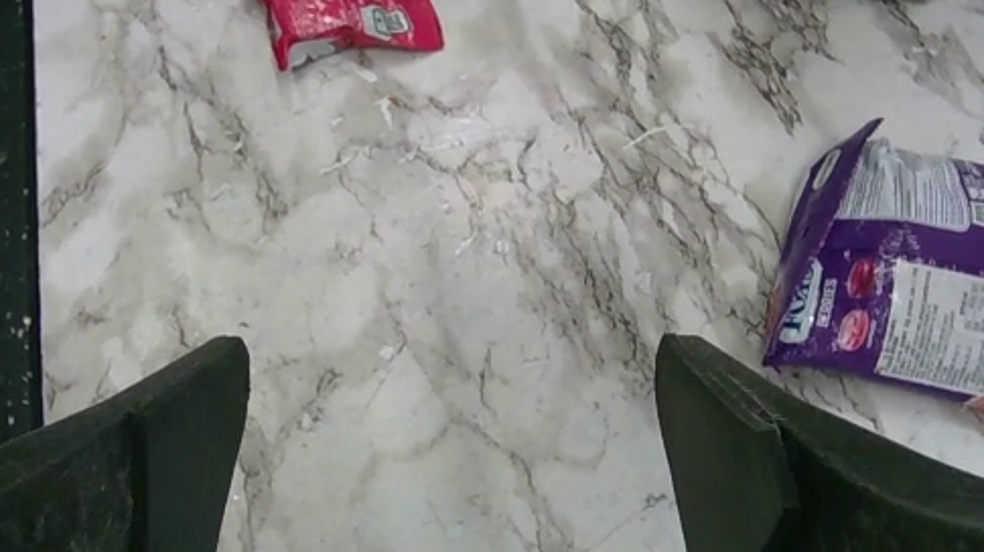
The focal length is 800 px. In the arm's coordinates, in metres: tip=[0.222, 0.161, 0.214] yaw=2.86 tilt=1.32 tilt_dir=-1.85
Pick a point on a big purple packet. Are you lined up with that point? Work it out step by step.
Big purple packet: at (934, 268)
Going straight down, the gripper lands at: (455, 503)
Error right in the image ≈ 0.201 m
Error up in the image ≈ 0.088 m
Image right, in the arm's axes = (cos(yaw), sin(yaw)) = (cos(2.86), sin(2.86)) = (-0.961, 0.278)
Image up, in the arm's axes = (-sin(yaw), cos(yaw)) = (-0.278, -0.961)
Move = error right × image right + error up × image up = 0.201 × (-0.961, 0.278) + 0.088 × (-0.278, -0.961) = (-0.218, -0.029) m
Goal = tip + move = (0.222, 0.161) + (-0.218, -0.029) = (0.004, 0.132) m
Length of the move = √((-0.218)² + (-0.029)²) = 0.220 m
Lined up (within 0.02 m)? 0.220 ≥ 0.02, so no
